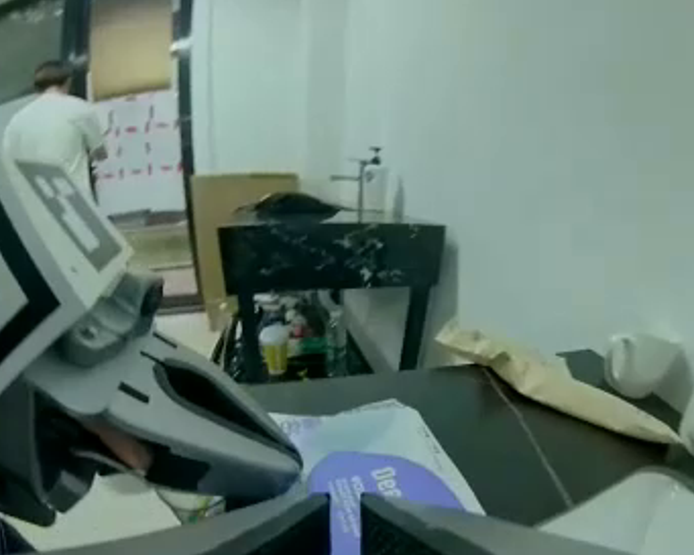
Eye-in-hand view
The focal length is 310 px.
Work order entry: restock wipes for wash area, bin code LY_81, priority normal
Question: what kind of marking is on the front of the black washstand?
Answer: It has irregular white marble-like veins and blotches on black.

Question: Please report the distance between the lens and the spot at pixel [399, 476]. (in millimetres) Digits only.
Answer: 138

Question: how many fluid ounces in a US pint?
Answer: 16 fl oz

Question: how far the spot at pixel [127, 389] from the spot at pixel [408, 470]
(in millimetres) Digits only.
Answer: 144

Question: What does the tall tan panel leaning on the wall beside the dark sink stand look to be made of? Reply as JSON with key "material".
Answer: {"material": "cardboard"}

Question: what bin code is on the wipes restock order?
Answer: LY_81

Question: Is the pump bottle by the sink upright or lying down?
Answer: upright

